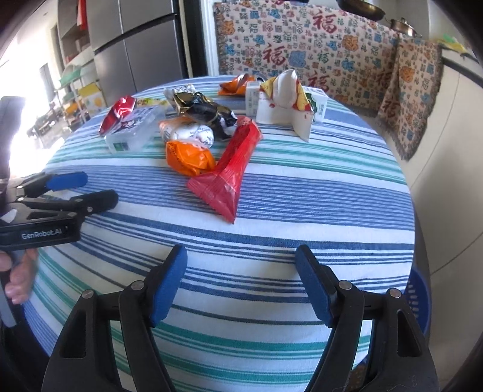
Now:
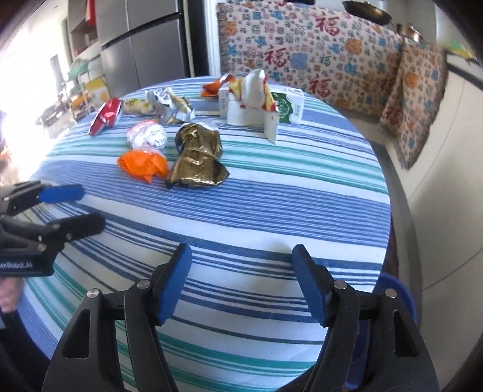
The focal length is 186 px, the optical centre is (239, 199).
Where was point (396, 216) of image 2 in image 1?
hidden
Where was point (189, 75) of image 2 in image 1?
[187, 76]
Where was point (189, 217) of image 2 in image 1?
[251, 216]
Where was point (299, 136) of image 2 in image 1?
[326, 134]
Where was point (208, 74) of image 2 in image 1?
[207, 74]
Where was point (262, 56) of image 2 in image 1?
[261, 55]
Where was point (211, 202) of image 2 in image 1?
[269, 199]
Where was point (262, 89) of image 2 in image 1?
[295, 88]
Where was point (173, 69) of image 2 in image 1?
[170, 71]
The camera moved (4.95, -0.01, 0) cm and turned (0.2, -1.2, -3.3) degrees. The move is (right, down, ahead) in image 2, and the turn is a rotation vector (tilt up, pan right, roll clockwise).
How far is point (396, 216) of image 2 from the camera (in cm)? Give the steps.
Same point in image 1: hidden, so can't triangulate
Depth by eye ≈ 64.2 cm
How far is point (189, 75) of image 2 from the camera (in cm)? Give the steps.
Same point in image 1: (187, 76)
Lens distortion: too large to triangulate
Depth by eye ≈ 86.3 cm
